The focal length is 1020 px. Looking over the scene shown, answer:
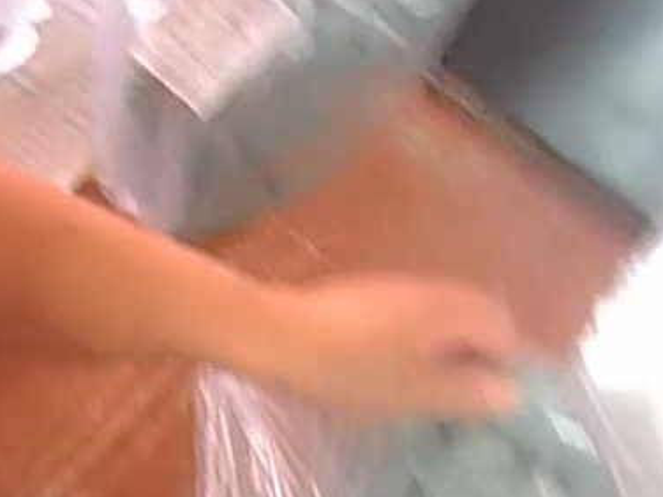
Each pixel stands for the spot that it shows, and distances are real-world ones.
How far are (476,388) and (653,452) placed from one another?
0.395 feet

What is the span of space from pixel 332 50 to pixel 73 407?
0.902ft

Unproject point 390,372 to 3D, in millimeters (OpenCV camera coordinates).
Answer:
(22, 51, 449)

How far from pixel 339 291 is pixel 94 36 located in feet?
1.107

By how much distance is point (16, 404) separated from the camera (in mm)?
617

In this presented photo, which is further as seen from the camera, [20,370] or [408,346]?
[20,370]

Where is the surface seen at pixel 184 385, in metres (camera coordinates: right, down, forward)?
(-0.094, 0.085, 0.641)

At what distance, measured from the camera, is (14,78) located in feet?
2.192

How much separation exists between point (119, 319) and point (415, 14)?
0.718 feet

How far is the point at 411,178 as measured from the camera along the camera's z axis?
2.372ft

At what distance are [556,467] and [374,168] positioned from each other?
0.313 metres

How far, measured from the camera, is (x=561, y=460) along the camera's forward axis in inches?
17.64

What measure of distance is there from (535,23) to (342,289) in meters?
0.915

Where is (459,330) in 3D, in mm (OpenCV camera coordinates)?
(52, 34, 467)

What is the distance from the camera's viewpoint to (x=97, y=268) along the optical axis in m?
0.398

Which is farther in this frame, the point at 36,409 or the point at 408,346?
the point at 36,409

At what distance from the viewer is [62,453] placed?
61.3cm

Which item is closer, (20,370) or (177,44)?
(177,44)

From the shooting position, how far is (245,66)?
495mm

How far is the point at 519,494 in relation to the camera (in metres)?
0.449

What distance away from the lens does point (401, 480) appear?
1.527ft
